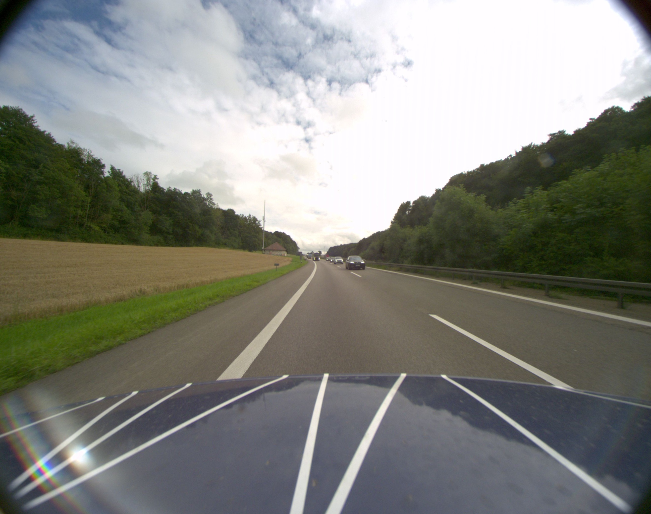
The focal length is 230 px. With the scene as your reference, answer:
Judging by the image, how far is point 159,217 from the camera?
79158 mm

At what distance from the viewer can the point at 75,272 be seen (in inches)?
652

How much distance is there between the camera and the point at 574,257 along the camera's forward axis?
9492mm

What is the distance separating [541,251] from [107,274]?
27.4m

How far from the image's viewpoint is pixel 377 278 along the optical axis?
16.8 meters

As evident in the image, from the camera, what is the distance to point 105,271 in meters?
18.5

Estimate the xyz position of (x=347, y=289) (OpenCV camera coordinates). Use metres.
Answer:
(1.07, 1.53, 11.74)

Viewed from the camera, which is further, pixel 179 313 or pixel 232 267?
pixel 232 267

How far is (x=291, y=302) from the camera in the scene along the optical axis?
8.65 m

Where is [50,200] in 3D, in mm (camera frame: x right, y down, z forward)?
(-61632, -13160, 51083)

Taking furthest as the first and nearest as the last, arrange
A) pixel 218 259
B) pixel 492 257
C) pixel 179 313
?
pixel 218 259 → pixel 492 257 → pixel 179 313

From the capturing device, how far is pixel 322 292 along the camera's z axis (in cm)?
1108

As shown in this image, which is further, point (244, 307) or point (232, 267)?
point (232, 267)

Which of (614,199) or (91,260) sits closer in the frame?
(614,199)

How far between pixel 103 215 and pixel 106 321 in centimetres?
7091

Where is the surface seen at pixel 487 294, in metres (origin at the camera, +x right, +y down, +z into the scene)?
(6.41, 1.39, 9.15)

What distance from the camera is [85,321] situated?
23.4 ft

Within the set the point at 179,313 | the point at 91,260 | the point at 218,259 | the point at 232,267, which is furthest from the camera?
the point at 218,259

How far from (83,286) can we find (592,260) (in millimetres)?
24130

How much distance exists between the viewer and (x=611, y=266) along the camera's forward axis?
8540mm

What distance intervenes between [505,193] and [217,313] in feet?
248

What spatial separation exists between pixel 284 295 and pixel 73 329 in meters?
6.48

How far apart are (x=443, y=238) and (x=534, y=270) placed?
20.7 feet
